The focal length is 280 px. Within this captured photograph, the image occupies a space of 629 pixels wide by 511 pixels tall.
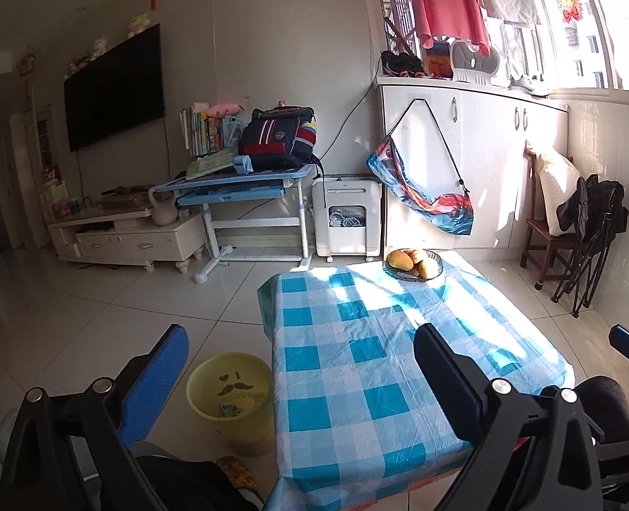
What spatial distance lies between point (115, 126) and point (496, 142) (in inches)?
99.74

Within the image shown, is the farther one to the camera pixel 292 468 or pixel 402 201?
pixel 402 201

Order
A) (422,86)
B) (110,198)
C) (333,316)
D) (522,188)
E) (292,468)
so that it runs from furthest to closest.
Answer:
(110,198), (522,188), (422,86), (333,316), (292,468)

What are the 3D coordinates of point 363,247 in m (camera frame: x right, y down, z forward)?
(0.276, -0.043, 1.587)

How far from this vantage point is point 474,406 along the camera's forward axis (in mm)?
66

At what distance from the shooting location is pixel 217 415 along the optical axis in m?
0.694

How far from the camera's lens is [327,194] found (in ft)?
4.779

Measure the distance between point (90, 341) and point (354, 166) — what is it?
1.783m

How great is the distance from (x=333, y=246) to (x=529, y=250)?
1241 mm

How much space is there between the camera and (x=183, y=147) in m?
1.664

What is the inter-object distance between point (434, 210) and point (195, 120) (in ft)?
4.630

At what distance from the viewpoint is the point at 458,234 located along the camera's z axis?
1.400 m

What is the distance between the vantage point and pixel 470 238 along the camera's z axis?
4.763ft

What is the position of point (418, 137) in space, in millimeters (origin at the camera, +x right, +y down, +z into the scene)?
(524, -582, 1250)

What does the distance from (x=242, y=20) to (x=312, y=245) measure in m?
1.501

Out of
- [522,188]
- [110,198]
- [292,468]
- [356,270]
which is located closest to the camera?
[292,468]

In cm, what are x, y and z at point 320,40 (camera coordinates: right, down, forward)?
(5.1, -122.6, 127.0)

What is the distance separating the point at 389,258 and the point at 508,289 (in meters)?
0.986

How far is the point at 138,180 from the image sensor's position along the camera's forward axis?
181.7cm

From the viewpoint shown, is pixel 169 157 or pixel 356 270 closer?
pixel 356 270

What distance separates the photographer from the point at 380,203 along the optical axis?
1.447 m

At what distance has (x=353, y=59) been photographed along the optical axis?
1.308 m

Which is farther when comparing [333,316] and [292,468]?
[333,316]
